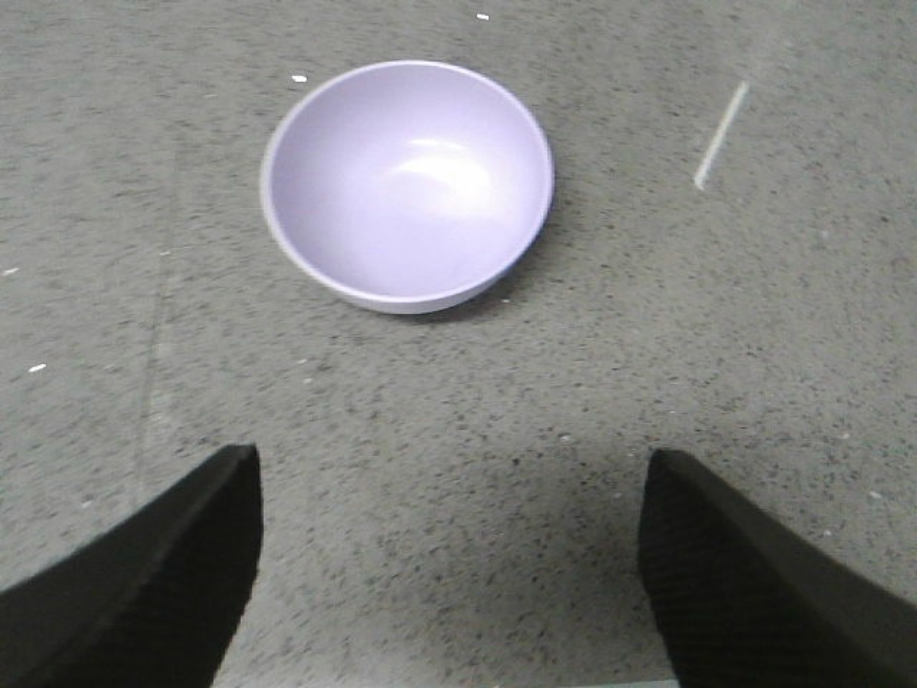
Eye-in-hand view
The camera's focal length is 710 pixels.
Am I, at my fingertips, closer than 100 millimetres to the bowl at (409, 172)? nope
